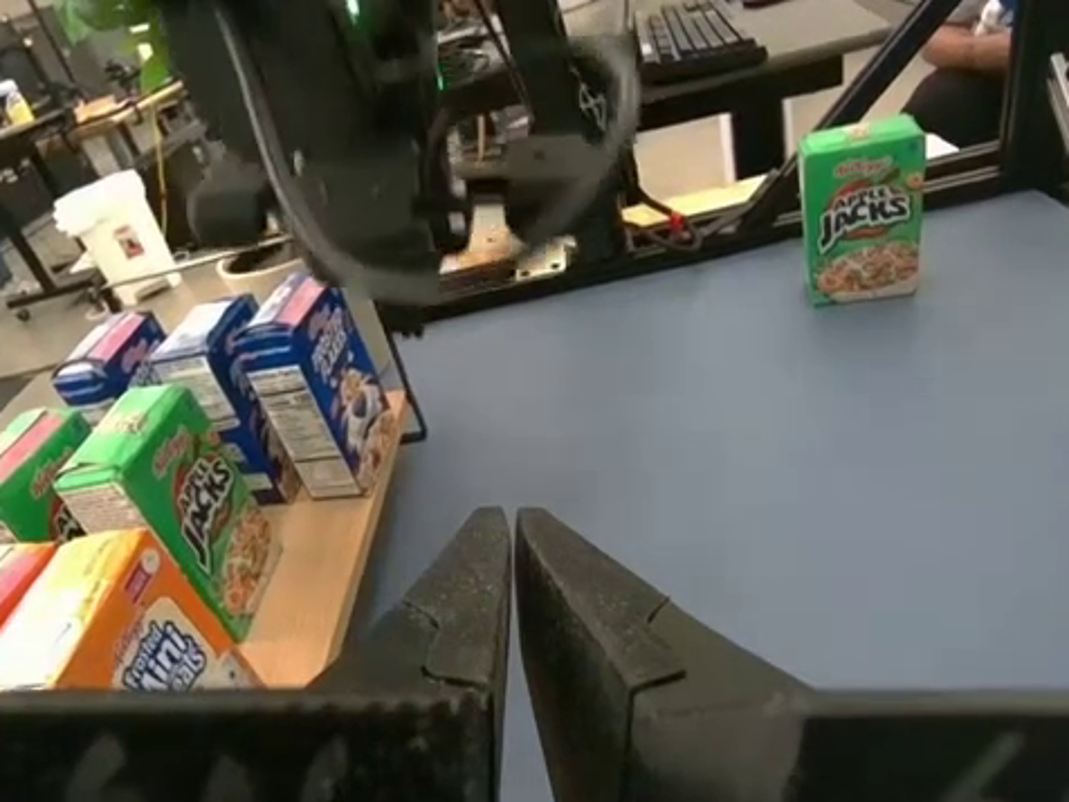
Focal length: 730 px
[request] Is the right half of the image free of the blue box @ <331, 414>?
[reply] Yes
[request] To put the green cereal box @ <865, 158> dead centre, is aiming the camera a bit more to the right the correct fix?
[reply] Yes
